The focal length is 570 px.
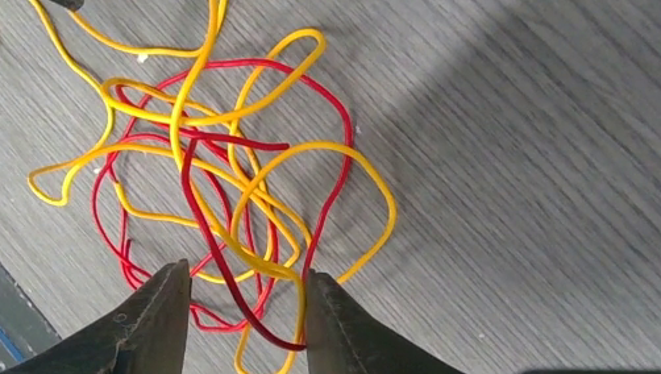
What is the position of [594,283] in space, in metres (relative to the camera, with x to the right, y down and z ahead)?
(0.065, 0.025, 0.151)

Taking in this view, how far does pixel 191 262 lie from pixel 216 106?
7.0 centimetres

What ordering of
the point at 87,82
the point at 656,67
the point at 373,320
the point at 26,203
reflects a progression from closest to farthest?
the point at 373,320 → the point at 656,67 → the point at 87,82 → the point at 26,203

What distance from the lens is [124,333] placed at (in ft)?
0.299

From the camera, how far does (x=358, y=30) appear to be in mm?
153

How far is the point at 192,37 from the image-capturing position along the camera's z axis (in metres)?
0.179

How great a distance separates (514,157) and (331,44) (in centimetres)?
5.6

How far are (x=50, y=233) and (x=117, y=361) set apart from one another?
216 mm

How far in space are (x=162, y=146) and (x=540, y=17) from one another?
130mm

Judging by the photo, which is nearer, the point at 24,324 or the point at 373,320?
the point at 373,320

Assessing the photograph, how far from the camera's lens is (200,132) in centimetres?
16.8

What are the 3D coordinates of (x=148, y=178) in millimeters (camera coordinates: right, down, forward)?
(-71, -3, 215)

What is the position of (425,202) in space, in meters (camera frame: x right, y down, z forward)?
(0.026, 0.004, 0.164)

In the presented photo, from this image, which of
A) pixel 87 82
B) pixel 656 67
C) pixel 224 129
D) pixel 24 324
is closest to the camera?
pixel 656 67

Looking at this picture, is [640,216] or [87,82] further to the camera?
[87,82]

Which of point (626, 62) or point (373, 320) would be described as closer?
point (373, 320)

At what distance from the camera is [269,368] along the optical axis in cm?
22.5

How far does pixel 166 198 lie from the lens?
0.705ft

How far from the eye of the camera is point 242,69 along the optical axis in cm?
17.5

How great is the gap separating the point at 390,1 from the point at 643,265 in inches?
3.44

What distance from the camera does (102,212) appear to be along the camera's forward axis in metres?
0.239

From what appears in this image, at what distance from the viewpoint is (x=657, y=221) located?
0.454 ft
